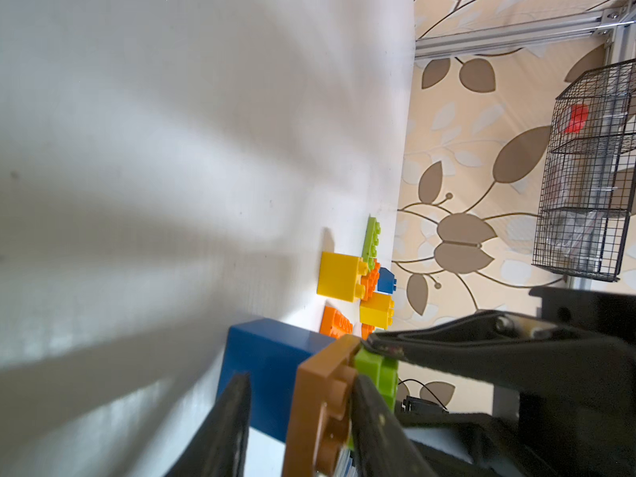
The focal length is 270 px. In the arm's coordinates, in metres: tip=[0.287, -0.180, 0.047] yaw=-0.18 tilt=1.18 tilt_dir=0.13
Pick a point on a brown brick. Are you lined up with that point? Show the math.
Brown brick: pixel (319, 412)
Spot straight below the gripper: (275, 379)
Error right in the image ≈ -0.022 m, after correcting for the viewing angle (in raw pixels, the point is right of the landing spot)
Error up in the image ≈ 0.013 m, after correcting for the viewing angle (in raw pixels, the point is below the landing spot)
Image right, in the arm's axes = (cos(yaw), sin(yaw)) = (cos(-0.18), sin(-0.18)) = (0.984, -0.179)
Image up, in the arm's axes = (-sin(yaw), cos(yaw)) = (0.179, 0.984)
Move = error right · image right + error up · image up = -0.022 · (0.984, -0.179) + 0.013 · (0.179, 0.984) = (-0.019, 0.017) m
New position = tip + move = (0.287, -0.180) + (-0.019, 0.017) = (0.268, -0.163) m
Length of the move = √((-0.019)² + 0.017²) = 0.025 m
Lined up (within 0.02 m)? 0.025 ≥ 0.02, so no
